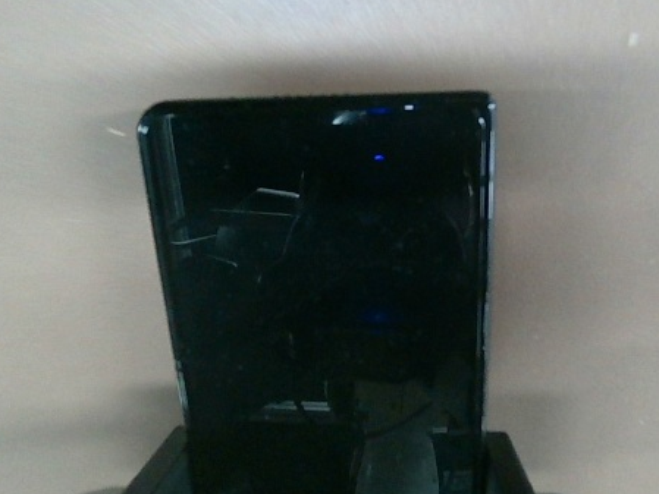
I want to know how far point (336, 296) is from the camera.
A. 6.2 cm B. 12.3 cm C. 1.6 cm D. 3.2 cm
B
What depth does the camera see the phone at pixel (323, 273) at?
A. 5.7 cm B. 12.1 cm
B
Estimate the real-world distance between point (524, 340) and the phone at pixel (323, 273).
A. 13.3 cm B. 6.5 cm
B
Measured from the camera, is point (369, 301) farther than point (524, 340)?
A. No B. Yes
A
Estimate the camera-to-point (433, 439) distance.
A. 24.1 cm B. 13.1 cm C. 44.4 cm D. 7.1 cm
B
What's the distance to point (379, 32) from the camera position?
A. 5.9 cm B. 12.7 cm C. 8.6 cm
B
